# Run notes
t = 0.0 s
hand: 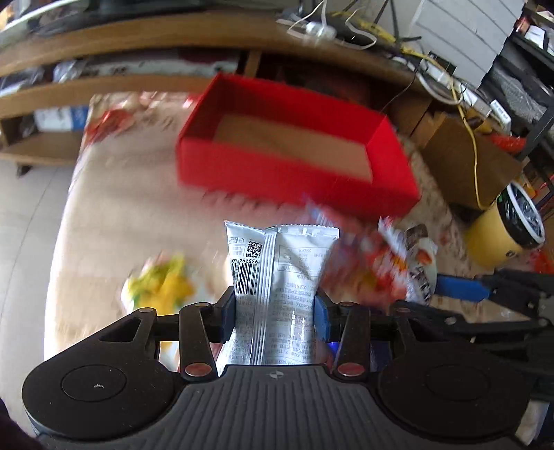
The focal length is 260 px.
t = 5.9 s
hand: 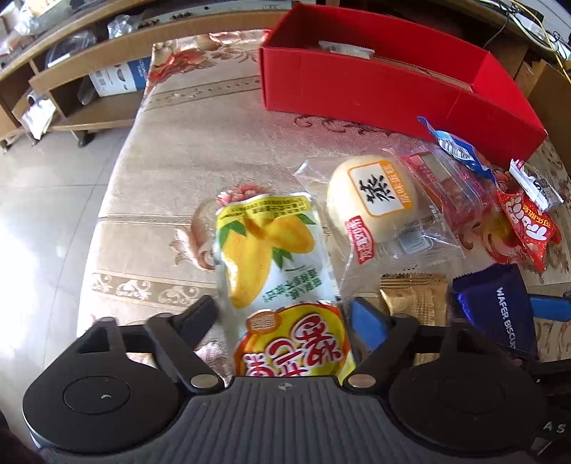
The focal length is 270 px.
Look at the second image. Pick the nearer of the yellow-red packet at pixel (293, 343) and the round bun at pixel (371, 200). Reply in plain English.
It looks like the yellow-red packet is nearer.

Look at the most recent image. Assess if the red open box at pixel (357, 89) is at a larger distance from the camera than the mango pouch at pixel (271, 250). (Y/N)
Y

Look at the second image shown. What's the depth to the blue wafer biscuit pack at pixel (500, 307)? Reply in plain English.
0.140 metres or so.

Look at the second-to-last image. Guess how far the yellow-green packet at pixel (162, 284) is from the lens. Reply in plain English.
It's roughly 0.209 metres from the lens.

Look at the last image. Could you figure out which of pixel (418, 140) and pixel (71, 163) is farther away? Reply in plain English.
It's pixel (71, 163).

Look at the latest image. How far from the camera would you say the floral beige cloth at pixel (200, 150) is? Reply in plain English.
Its depth is about 0.211 metres.

